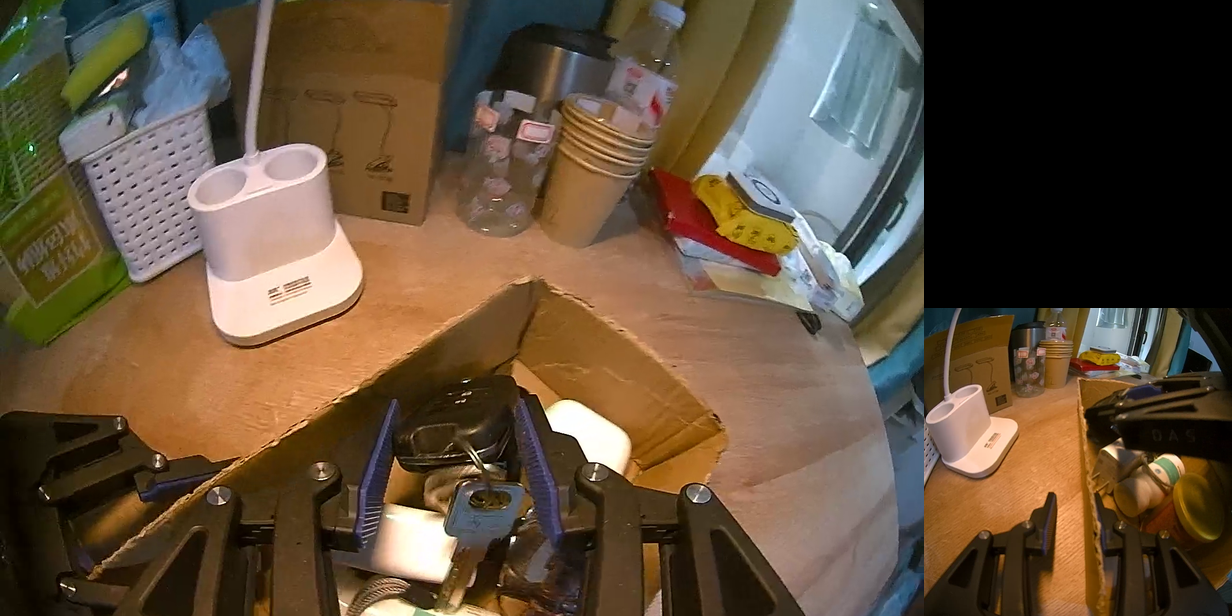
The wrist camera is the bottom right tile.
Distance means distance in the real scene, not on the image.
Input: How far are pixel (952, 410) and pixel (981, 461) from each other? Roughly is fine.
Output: Approx. 68 mm
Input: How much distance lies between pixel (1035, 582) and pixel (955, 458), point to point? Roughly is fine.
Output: Approx. 158 mm
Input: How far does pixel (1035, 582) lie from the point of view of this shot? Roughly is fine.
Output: Approx. 84 mm
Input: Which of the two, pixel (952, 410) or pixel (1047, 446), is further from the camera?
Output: Pixel (1047, 446)
